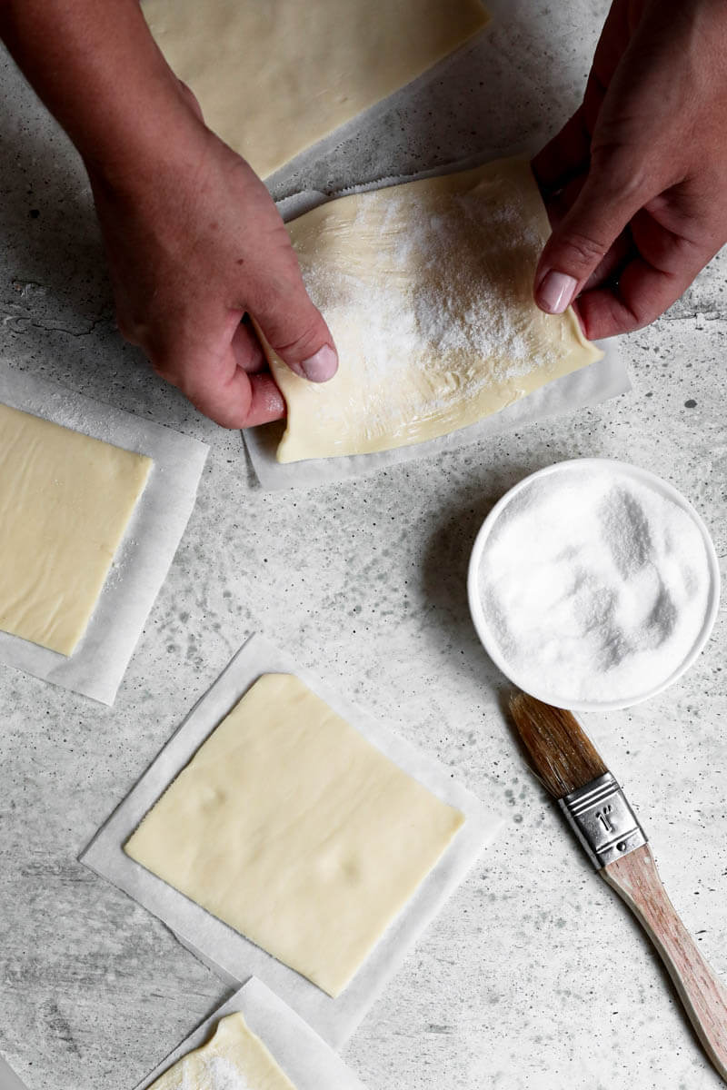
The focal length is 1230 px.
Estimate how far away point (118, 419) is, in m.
0.546
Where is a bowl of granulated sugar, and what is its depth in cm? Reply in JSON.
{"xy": [594, 584], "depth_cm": 51.8}
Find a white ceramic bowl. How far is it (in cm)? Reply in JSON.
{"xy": [485, 623], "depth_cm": 51.3}
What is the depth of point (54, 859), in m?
0.537
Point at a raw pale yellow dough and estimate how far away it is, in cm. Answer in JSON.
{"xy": [425, 312], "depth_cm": 52.1}
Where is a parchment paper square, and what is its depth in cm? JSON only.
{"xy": [234, 943], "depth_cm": 52.9}
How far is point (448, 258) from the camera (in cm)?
52.1
